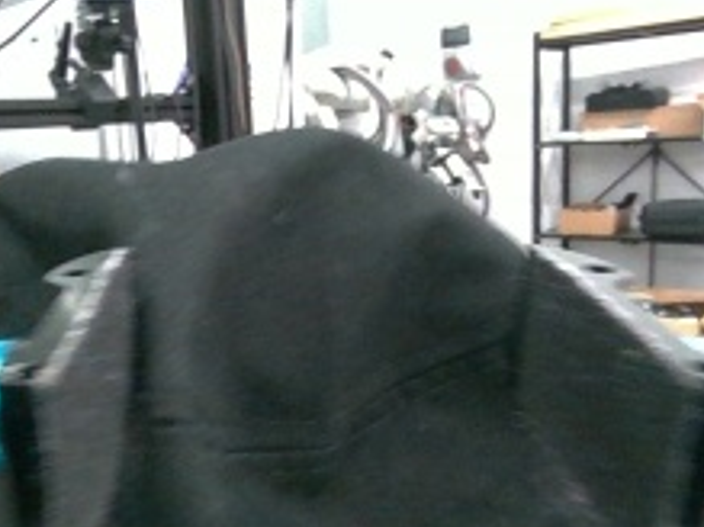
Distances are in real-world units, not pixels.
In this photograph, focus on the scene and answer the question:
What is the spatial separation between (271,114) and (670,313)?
1.56 m

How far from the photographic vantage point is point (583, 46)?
296.3 centimetres

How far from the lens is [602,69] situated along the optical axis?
2.97 m

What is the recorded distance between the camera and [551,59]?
10.044ft

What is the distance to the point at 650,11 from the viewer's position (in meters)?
2.57

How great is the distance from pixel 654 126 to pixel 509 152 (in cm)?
59.9

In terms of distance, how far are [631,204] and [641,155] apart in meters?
0.20

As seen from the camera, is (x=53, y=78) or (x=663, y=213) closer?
(x=53, y=78)

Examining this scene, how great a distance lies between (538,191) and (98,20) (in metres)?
2.25

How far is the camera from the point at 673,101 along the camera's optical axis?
2.81m

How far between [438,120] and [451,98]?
5.43 inches

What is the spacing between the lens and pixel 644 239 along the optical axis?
8.952ft

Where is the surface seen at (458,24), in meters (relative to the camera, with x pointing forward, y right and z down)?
(3.189, 0.455, -1.059)

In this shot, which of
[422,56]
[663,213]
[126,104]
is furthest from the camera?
[422,56]

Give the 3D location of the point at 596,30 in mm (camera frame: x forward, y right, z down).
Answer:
(2632, 856, -830)

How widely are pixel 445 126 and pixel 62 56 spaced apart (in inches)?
84.48

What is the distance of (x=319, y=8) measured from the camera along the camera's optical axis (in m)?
3.40

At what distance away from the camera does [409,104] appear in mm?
2962

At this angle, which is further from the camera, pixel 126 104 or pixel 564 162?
pixel 564 162

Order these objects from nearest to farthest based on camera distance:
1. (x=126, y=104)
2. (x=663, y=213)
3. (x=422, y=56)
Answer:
(x=126, y=104) → (x=663, y=213) → (x=422, y=56)

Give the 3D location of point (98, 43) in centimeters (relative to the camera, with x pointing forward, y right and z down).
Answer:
(97.0, -36.7, -31.9)

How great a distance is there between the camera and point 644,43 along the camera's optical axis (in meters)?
2.87
